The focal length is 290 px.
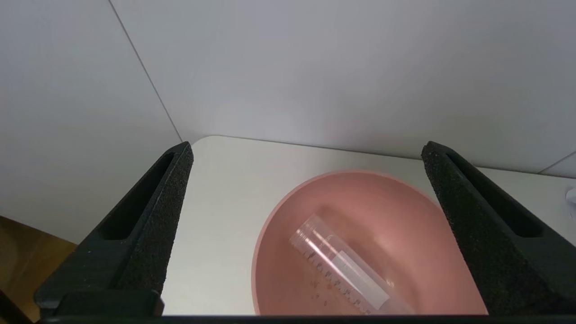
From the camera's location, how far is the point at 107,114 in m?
0.29

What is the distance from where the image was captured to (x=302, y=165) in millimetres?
309

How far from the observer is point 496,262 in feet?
0.25

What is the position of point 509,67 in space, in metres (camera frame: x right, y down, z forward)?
(0.158, -0.065, 0.202)

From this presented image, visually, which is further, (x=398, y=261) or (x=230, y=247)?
(x=230, y=247)

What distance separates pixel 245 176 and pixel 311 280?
0.12 metres

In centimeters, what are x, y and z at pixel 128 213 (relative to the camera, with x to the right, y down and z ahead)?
(-4.4, 1.5, 8.2)

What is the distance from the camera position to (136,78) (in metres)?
0.24

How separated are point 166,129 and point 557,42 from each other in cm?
32.6

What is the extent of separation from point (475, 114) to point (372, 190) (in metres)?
0.11

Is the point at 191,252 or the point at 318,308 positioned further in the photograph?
the point at 191,252

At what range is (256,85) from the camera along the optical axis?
24.3cm

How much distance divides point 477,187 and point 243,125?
0.766 feet

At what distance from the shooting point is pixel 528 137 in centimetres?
26.5

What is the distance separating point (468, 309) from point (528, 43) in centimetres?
17.6

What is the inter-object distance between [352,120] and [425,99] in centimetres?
6.5

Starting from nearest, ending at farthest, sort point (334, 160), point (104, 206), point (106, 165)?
point (334, 160), point (106, 165), point (104, 206)

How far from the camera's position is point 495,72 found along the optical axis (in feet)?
0.68

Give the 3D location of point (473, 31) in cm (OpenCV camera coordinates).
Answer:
(12.0, -8.1, 18.2)

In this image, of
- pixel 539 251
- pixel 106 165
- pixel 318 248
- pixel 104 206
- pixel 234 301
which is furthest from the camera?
pixel 104 206

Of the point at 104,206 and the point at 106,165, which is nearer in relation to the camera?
the point at 106,165

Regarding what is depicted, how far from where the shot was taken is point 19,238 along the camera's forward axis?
3.342 ft

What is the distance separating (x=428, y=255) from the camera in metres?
0.22
